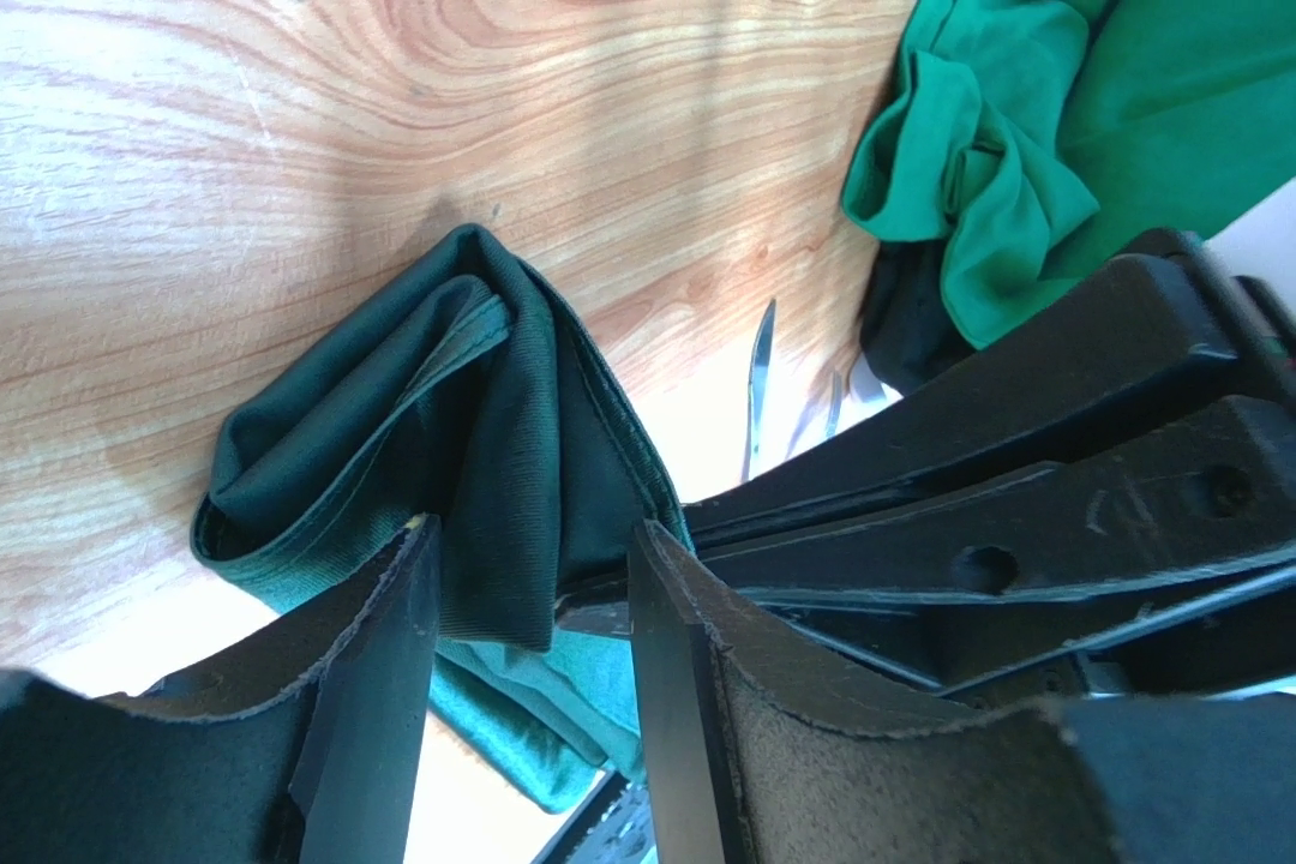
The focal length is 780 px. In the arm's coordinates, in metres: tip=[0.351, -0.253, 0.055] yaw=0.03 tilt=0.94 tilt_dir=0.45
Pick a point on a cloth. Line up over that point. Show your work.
Cloth: pixel (450, 412)
Where the gripper would land: (535, 538)
Offset right in the picture ~ 0.003 m
Offset up in the picture ~ 0.019 m
Picture right, in the arm's axes = (cos(yaw), sin(yaw)) = (cos(0.03), sin(0.03)) = (1.000, 0.030)
Picture up, in the arm's axes = (-sin(yaw), cos(yaw)) = (-0.030, 1.000)
Move = offset right * picture right + offset up * picture up = 0.003 * (1.000, 0.030) + 0.019 * (-0.030, 1.000) = (0.002, 0.019) m
Target = tip + move = (0.351, -0.253) + (0.002, 0.019) = (0.353, -0.234) m
Distance to move = sqrt(0.002**2 + 0.019**2) = 0.019 m
Lined up before moving (within 0.02 m)? 0.019 < 0.02, so yes
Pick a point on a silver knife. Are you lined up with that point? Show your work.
Silver knife: pixel (765, 328)
Where the gripper would land: (535, 538)
Offset right in the picture ~ 0.214 m
Offset up in the picture ~ -0.037 m (measured in the arm's xy plane; from this camera angle, the point appears above the landing spot)
Picture right, in the arm's axes = (cos(yaw), sin(yaw)) = (cos(0.03), sin(0.03)) = (1.000, 0.030)
Picture up, in the arm's axes = (-sin(yaw), cos(yaw)) = (-0.030, 1.000)
Move = offset right * picture right + offset up * picture up = 0.214 * (1.000, 0.030) + (-0.037) * (-0.030, 1.000) = (0.215, -0.031) m
Target = tip + move = (0.351, -0.253) + (0.215, -0.031) = (0.566, -0.284) m
Distance to move = sqrt(0.215**2 + (-0.031)**2) = 0.217 m
Lined up (within 0.02 m)? 0.217 >= 0.02, so no
